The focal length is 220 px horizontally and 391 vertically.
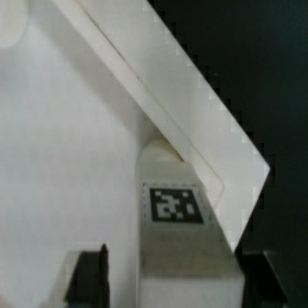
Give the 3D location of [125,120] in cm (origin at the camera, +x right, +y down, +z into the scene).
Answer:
(-2.0, -1.2, 14.4)

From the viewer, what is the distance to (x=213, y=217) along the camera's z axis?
0.085 m

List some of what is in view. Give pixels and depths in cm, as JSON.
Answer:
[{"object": "leg", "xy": [186, 234], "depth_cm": 7.6}]

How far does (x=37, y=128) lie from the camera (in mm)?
139

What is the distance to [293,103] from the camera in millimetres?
154

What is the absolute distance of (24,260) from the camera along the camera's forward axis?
5.95 inches

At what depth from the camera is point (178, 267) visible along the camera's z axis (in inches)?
2.54

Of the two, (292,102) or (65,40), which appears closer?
(65,40)

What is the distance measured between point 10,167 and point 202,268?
0.436 feet

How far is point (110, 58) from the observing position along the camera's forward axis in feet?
0.366

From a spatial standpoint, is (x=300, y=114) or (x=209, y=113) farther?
(x=300, y=114)

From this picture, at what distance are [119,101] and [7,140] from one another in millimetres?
72

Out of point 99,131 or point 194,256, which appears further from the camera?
point 99,131

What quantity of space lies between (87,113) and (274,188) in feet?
0.451

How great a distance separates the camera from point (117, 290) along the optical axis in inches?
6.36

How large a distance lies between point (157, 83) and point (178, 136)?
0.067 ft

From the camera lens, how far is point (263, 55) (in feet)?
0.483

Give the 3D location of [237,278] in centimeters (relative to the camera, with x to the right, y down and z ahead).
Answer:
(2.4, 2.1, 6.4)
